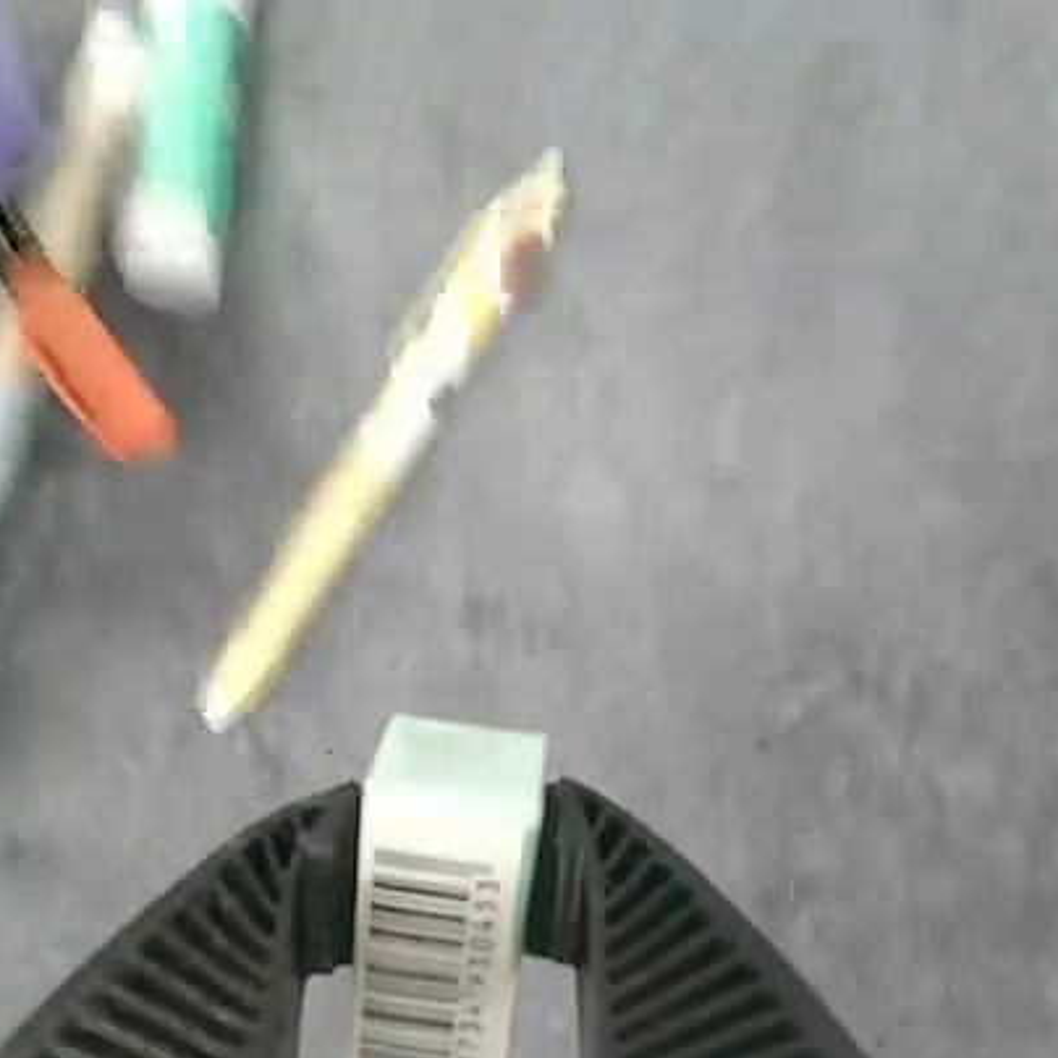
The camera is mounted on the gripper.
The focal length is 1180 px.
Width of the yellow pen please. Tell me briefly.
The width of the yellow pen is 0.017 m.
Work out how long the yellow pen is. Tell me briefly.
The longest side of the yellow pen is approximately 0.156 m.
